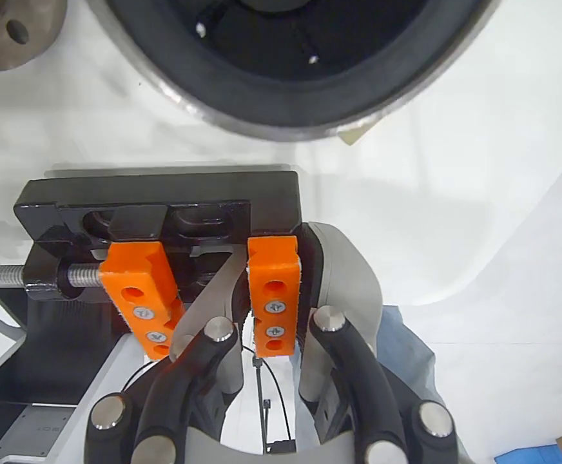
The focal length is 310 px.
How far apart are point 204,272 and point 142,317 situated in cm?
3.0

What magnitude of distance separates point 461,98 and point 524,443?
325.2 cm

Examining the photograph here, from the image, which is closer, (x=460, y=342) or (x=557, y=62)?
(x=557, y=62)

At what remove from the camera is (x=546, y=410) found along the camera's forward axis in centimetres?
191.4

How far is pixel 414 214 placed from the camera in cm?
14.9

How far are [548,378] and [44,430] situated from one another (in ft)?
7.316

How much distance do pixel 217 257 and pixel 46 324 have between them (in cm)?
60.0

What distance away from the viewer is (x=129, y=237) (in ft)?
0.382

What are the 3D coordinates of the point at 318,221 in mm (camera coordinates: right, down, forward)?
(18, -4, 149)

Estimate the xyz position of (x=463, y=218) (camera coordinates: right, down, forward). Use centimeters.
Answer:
(8.9, -0.6, 15.1)

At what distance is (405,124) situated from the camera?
119 mm

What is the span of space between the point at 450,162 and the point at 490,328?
1503mm

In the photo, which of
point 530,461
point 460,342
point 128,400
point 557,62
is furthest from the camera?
point 530,461

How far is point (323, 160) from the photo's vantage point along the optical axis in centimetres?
12.8

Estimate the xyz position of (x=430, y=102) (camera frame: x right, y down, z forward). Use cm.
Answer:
(5.5, -4.7, 11.3)

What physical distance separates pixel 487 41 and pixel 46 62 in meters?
0.148

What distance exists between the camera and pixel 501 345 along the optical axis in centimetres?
139.2

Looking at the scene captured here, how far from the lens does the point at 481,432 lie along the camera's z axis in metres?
2.036

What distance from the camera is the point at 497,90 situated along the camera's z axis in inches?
4.35

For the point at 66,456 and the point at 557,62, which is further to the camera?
the point at 66,456

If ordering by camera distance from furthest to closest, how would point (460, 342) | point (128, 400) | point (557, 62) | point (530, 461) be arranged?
1. point (530, 461)
2. point (460, 342)
3. point (557, 62)
4. point (128, 400)

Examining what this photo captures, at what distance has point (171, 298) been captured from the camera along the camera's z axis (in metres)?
0.125

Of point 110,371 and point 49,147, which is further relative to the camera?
point 110,371
